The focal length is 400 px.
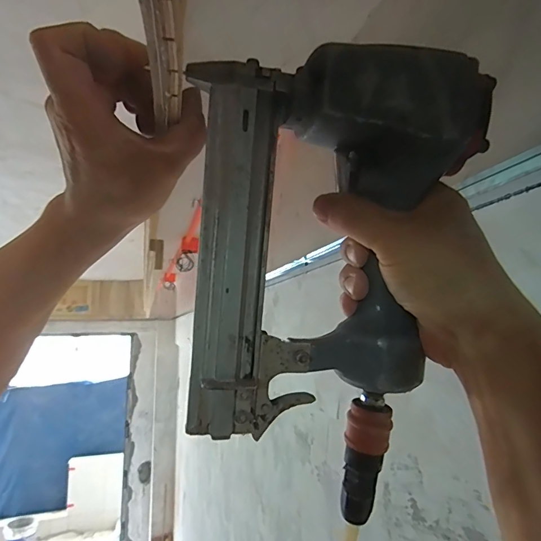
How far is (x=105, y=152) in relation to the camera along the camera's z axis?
0.786ft

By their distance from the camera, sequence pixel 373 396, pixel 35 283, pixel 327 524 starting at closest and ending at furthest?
pixel 373 396 → pixel 35 283 → pixel 327 524

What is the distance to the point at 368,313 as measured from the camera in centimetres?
24.6

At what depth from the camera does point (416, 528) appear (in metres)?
0.43

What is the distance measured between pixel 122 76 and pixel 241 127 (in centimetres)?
9.9

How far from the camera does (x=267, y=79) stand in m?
0.22

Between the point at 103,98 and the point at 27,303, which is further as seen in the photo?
the point at 27,303

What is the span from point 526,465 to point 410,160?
0.520 ft

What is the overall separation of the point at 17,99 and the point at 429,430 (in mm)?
759

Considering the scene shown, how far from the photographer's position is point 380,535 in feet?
1.61

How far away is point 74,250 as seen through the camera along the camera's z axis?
0.913ft

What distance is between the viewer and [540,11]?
286 mm

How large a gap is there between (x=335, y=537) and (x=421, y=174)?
1.954 feet

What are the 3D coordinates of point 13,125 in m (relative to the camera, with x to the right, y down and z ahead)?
(-0.472, -0.265, 0.741)

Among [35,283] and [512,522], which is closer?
[512,522]

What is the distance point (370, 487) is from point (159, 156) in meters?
0.25

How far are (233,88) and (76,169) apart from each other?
112mm

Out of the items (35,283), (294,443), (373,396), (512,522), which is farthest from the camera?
(294,443)

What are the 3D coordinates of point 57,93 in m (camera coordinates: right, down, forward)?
(-0.114, -0.095, 0.216)

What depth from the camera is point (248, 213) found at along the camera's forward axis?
0.726 feet

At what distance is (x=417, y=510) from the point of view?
430 mm

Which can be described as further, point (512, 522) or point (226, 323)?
point (226, 323)

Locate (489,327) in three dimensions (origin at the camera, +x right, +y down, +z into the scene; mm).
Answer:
(105, 27, 193)
